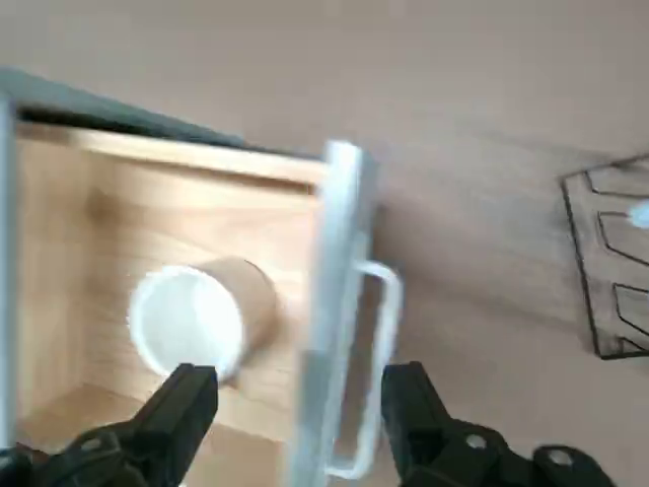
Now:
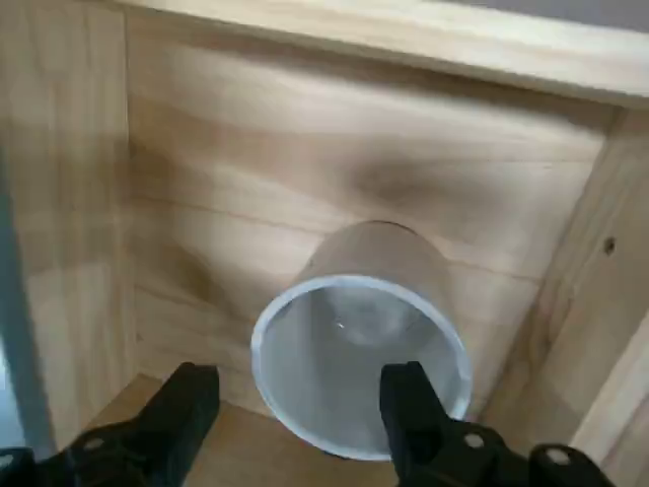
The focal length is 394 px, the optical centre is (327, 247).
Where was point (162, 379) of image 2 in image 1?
[100, 386]
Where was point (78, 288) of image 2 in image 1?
[47, 302]
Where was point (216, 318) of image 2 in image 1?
hidden
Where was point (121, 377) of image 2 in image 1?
[69, 380]
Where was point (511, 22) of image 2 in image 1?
[228, 153]
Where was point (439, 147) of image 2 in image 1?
[259, 214]
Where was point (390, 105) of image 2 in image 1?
[232, 192]
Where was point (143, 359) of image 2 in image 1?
[88, 370]
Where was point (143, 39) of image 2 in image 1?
[107, 162]
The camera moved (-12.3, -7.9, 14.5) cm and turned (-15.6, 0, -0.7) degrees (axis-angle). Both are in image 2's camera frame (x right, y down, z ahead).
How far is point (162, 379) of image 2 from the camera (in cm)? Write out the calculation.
In image 1: (100, 386)
Lens distortion: small
Corrected for the turn = (100, 386) rotated by (15.6, 0, 0.7) degrees = (111, 271)
Disparity in y = 271 − 379 = -108 px
Pixels from centre = 271 − 247 = 24 px
Depth = (focal length × move down − pixels from centre × move ahead) ÷ disparity = (394 × (-7.9) − 24 × 14.5) ÷ (-108) = (-3112.6 − 348) ÷ (-108) = -3460.6 ÷ (-108) = 32.0 cm
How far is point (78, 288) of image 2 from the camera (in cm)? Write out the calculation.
In image 1: (47, 302)
Lens distortion: small
Corrected for the turn = (47, 302) rotated by (15.6, 0, 0.7) degrees = (47, 191)
Disparity in y = 191 − 288 = -97 px
Pixels from centre = 191 − 247 = -56 px
Depth = (focal length × move down − pixels from centre × move ahead) ÷ disparity = (394 × (-7.9) − (-56) × 14.5) ÷ (-97) = (-3112.6 − (-812)) ÷ (-97) = -2300.6 ÷ (-97) = 23.7 cm
